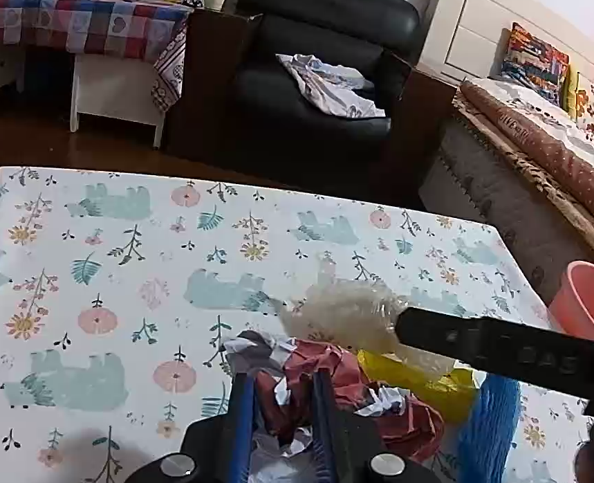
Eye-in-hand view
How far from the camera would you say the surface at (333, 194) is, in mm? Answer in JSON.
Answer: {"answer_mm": 1521}
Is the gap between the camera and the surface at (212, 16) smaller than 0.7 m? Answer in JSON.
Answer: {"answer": false}
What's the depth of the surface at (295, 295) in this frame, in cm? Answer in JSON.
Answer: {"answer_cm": 29.7}
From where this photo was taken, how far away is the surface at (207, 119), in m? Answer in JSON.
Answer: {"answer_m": 1.382}
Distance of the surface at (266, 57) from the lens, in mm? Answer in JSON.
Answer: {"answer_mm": 1514}
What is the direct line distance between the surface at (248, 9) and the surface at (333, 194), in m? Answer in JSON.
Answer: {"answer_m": 0.896}
